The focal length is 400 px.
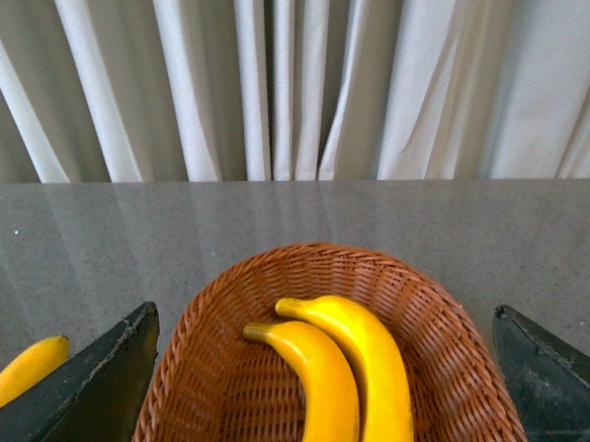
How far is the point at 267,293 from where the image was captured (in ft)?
1.292

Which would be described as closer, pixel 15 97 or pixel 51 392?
pixel 51 392

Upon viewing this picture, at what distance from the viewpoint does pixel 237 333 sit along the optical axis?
0.366 m

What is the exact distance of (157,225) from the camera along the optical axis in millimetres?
569

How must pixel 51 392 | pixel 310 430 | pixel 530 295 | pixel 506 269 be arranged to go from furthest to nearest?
pixel 506 269
pixel 530 295
pixel 310 430
pixel 51 392

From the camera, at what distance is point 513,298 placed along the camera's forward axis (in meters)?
0.435

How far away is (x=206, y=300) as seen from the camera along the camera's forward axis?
0.344 metres

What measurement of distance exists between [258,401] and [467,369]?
0.533ft

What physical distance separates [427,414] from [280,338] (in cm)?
13.0

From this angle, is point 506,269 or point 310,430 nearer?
point 310,430

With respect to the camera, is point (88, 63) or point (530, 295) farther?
point (88, 63)

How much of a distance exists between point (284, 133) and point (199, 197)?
6.58 inches

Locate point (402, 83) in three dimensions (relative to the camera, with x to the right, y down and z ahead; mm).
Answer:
(149, -191, 560)

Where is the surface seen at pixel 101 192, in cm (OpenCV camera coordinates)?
(-31.5, -4.6, 65.3)

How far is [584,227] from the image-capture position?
21.76 inches

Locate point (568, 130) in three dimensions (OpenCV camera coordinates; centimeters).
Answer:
(40.3, -13.3, 59.3)

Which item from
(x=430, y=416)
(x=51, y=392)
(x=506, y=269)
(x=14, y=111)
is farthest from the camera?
(x=14, y=111)

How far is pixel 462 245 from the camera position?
1.700 feet

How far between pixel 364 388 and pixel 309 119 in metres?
0.422

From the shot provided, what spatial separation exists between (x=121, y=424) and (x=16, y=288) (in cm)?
47.6

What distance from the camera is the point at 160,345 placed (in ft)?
1.276

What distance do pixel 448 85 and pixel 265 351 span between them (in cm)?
42.9

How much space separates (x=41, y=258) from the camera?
0.507 meters
